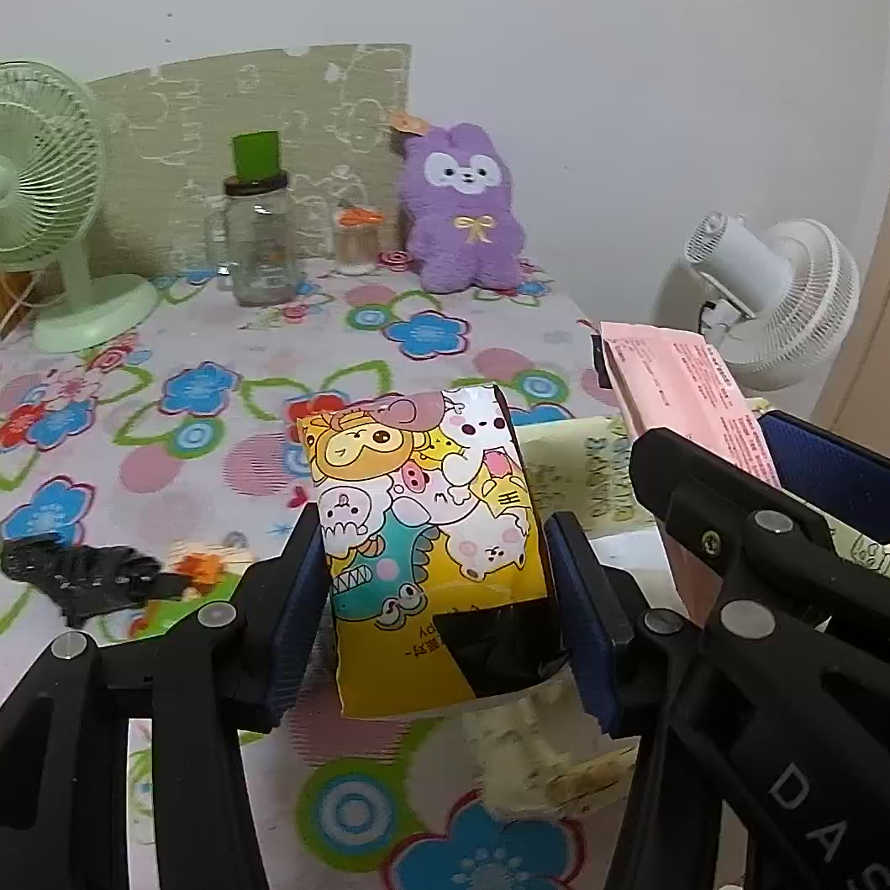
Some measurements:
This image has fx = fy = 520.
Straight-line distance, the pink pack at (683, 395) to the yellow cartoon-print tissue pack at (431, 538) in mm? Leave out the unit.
77
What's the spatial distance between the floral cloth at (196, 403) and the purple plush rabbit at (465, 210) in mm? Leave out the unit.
349
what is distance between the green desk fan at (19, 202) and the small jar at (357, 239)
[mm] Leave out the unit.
383
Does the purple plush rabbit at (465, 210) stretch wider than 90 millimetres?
yes
